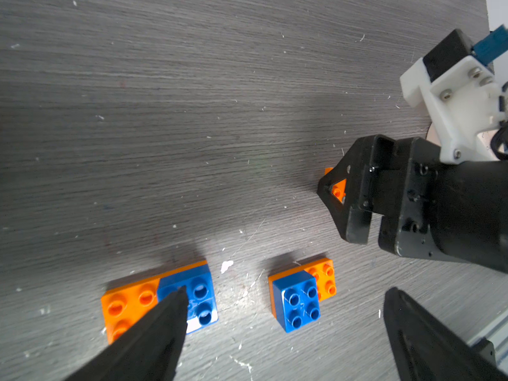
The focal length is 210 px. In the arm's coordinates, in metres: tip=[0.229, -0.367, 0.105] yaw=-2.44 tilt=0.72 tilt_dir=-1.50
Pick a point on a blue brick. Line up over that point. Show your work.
Blue brick: at (295, 289)
Going straight down, the gripper lands at: (232, 259)
Error right in the image ~ 0.041 m
Error up in the image ~ -0.019 m
Image right, in the arm's axes = (cos(yaw), sin(yaw)) = (cos(-2.44), sin(-2.44)) = (-0.764, -0.645)
Image up, in the arm's axes = (-sin(yaw), cos(yaw)) = (0.645, -0.764)
Move = error right * image right + error up * image up = 0.041 * (-0.764, -0.645) + (-0.019) * (0.645, -0.764) = (-0.044, -0.012) m
Goal = tip + move = (0.229, -0.367) + (-0.044, -0.012) = (0.185, -0.379) m
Distance to move = sqrt((-0.044)**2 + (-0.012)**2) = 0.046 m
Lined up before the move (within 0.02 m)? 0.046 >= 0.02, so no
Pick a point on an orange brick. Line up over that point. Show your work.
Orange brick: at (130, 300)
Going straight down, the gripper lands at: (232, 259)
Error right in the image ~ -0.067 m
Error up in the image ~ -0.014 m
Image right, in the arm's axes = (cos(yaw), sin(yaw)) = (cos(-2.44), sin(-2.44)) = (-0.764, -0.645)
Image up, in the arm's axes = (-sin(yaw), cos(yaw)) = (0.645, -0.764)
Move = error right * image right + error up * image up = -0.067 * (-0.764, -0.645) + (-0.014) * (0.645, -0.764) = (0.042, 0.054) m
Goal = tip + move = (0.229, -0.367) + (0.042, 0.054) = (0.271, -0.313) m
Distance to move = sqrt(0.042**2 + 0.054**2) = 0.068 m
Lined up before the move (within 0.02 m)? 0.068 >= 0.02, so no
